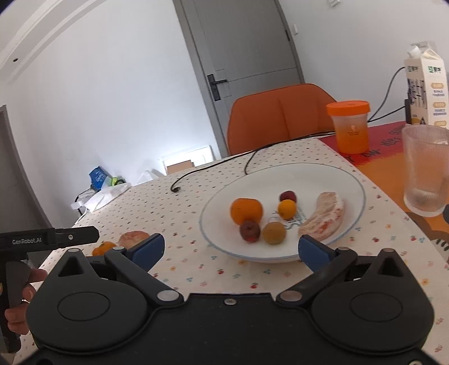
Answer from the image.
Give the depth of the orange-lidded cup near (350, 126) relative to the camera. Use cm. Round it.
Maybe 37 cm.
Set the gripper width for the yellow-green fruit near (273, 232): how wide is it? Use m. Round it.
About 0.03 m, judging by the image.
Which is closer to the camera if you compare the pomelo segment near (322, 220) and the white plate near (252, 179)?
The pomelo segment.
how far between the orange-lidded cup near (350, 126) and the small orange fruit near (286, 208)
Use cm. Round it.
About 26 cm apart.
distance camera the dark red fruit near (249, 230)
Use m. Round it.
Estimated at 0.24 m.
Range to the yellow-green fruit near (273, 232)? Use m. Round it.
That's 0.22 m.
